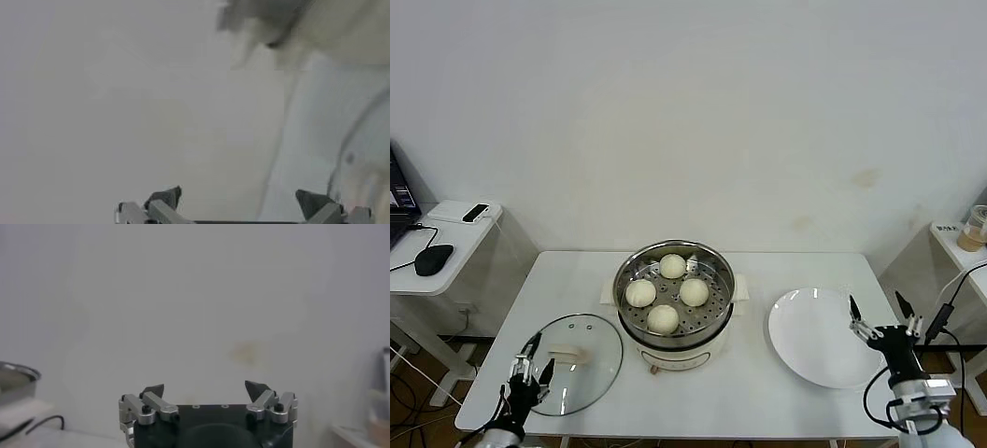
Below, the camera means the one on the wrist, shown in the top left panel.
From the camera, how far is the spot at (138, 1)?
0.643 m.
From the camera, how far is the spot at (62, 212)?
0.696 m.
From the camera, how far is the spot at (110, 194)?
0.693 m.
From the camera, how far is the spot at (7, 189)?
0.689 m.
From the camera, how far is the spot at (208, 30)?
0.654 m.
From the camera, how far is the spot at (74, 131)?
0.676 m.
